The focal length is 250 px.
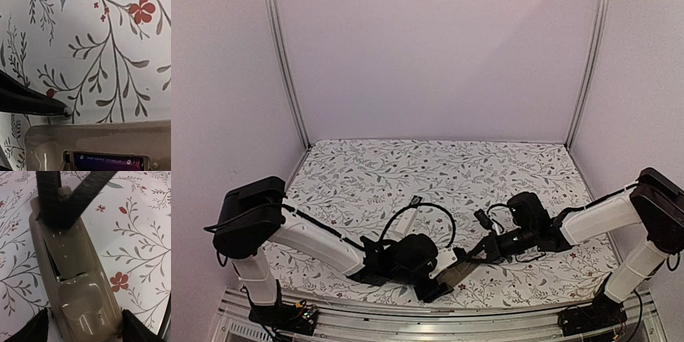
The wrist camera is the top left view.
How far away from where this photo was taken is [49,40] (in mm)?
180

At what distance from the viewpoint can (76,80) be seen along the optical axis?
6.29 inches

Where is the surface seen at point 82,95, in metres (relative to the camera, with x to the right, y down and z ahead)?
(-0.002, 0.006, 0.156)

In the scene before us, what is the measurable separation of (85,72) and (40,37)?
0.057 metres

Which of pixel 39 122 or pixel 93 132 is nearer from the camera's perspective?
pixel 93 132

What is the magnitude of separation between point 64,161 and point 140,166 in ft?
0.153

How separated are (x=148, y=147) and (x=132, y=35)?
2.27 inches

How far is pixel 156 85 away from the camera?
0.118m

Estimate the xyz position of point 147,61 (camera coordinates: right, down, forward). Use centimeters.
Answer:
(3.1, -1.2, 12.1)

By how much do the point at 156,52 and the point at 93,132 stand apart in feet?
0.172

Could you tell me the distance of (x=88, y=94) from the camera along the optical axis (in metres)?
0.152

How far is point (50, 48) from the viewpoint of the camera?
0.180 m

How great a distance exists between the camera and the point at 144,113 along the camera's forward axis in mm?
123

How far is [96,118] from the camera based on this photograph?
0.147 metres

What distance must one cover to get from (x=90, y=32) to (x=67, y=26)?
0.076ft

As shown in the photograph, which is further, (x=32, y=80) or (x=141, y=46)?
(x=32, y=80)

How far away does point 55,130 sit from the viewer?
0.152 m

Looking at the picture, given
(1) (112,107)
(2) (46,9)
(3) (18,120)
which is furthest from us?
(3) (18,120)

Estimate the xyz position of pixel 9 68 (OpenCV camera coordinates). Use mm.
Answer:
(-73, -16, 228)

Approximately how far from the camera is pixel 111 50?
13.8cm

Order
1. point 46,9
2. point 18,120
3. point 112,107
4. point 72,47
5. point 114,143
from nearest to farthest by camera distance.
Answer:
point 114,143 → point 112,107 → point 72,47 → point 46,9 → point 18,120

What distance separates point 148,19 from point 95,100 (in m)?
0.056

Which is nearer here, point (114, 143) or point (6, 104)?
point (114, 143)
